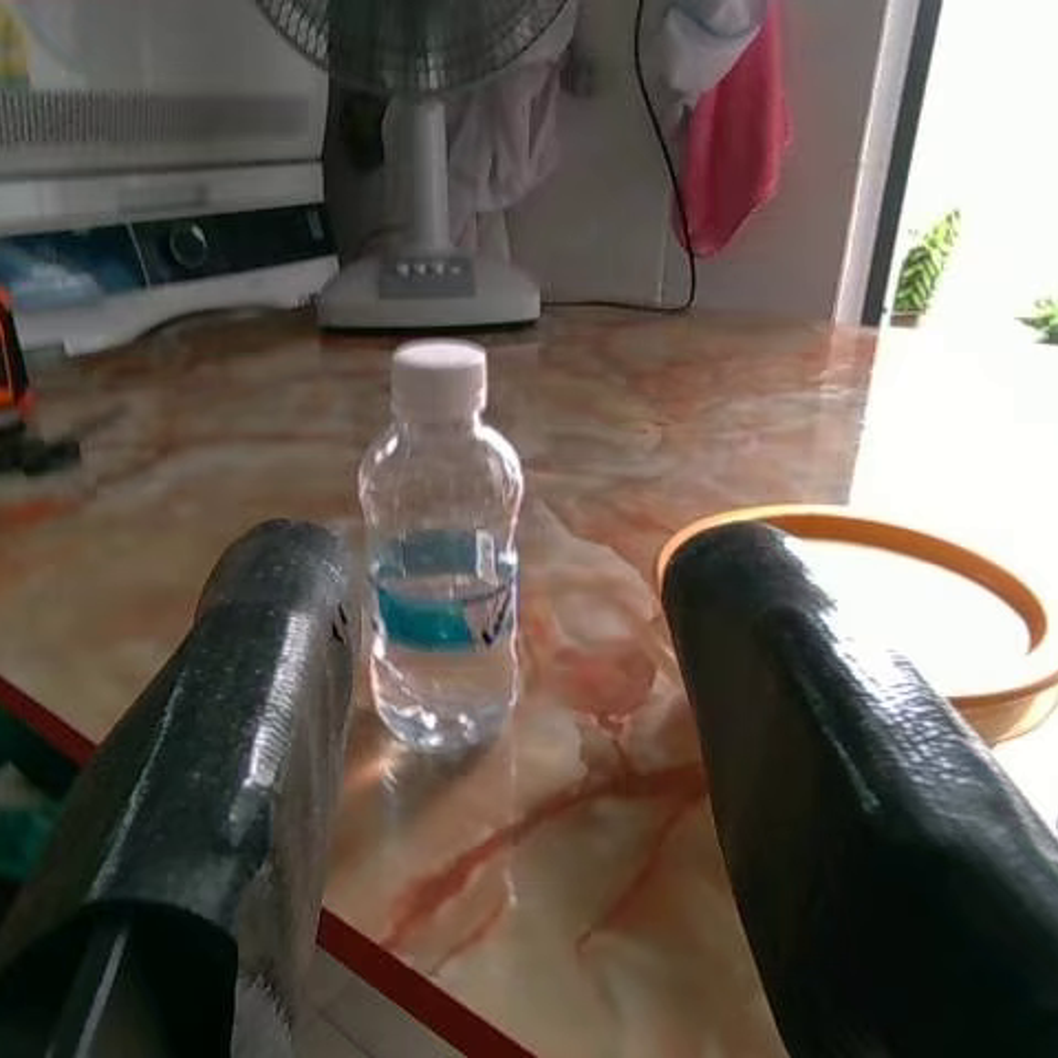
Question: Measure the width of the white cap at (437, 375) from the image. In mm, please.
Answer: 28

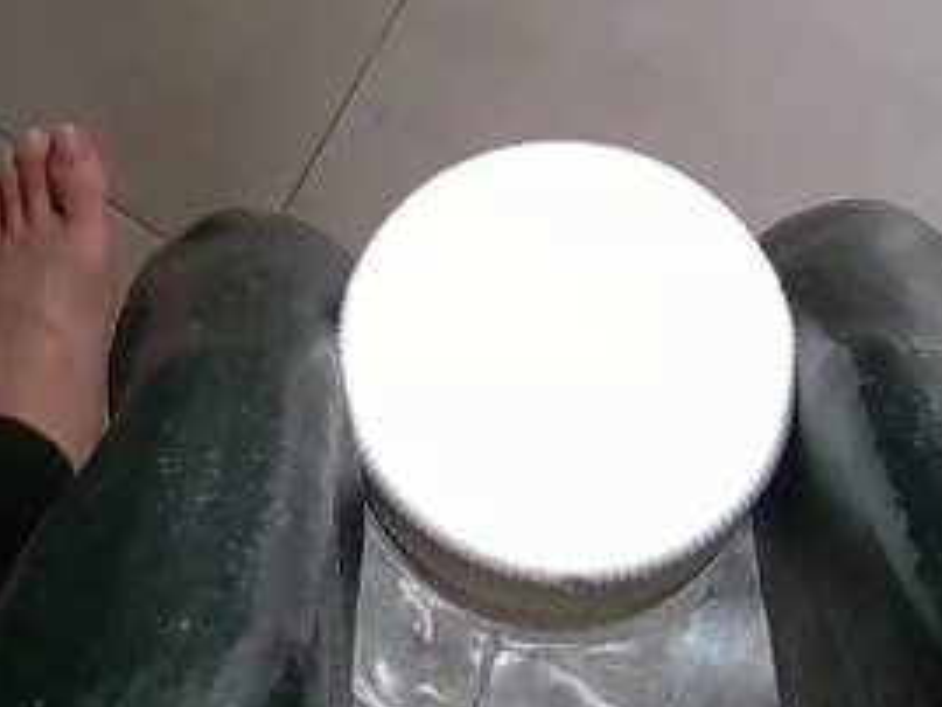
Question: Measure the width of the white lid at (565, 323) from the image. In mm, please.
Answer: 26

